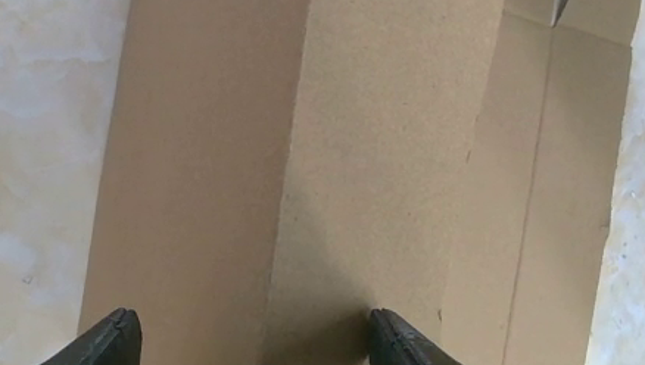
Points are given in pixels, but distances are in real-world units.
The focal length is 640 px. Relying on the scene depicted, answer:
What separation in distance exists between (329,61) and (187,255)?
0.223 feet

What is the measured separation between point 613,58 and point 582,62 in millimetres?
26

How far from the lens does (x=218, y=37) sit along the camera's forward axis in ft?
0.594

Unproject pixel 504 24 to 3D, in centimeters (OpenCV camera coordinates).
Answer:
(10.1, -8.9, 38.5)

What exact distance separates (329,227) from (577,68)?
0.319m

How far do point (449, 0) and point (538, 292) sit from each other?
278 millimetres

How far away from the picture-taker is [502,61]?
38.4 centimetres

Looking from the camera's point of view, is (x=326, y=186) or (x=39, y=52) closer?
(x=326, y=186)

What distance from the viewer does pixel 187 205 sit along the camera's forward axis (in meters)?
0.179

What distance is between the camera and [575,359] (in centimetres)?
40.3

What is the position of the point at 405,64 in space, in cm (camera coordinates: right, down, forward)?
(1.8, -2.6, 14.9)

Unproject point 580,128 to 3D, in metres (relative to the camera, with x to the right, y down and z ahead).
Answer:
(0.155, -0.031, 0.409)

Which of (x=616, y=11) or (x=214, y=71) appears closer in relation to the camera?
(x=214, y=71)

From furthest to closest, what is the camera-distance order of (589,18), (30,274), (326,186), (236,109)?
1. (589,18)
2. (30,274)
3. (236,109)
4. (326,186)

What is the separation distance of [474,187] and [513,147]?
0.035 metres

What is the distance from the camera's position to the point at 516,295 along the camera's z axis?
0.383m

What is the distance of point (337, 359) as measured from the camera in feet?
0.462

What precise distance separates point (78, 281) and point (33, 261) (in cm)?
2.2

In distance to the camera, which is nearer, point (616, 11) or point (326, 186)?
point (326, 186)

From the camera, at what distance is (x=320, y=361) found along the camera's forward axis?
5.44 inches

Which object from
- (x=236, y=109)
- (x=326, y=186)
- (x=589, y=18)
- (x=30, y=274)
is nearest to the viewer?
(x=326, y=186)

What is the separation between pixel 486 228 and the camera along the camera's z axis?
375mm

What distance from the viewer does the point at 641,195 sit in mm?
431
